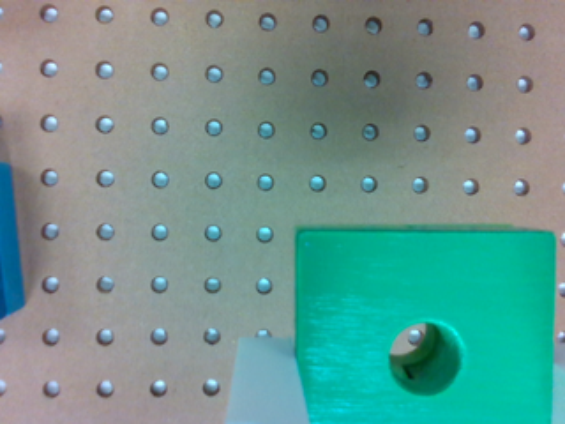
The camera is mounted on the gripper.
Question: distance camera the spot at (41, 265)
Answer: Maybe 25.7 centimeters.

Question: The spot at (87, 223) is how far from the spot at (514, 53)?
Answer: Close to 22.2 centimeters.

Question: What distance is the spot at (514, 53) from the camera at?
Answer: Roughly 26.7 centimeters from the viewpoint.

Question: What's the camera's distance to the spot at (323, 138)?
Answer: Roughly 26.2 centimeters from the viewpoint.

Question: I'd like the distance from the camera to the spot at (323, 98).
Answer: Maybe 26.1 centimeters.

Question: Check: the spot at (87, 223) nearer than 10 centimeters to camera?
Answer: no

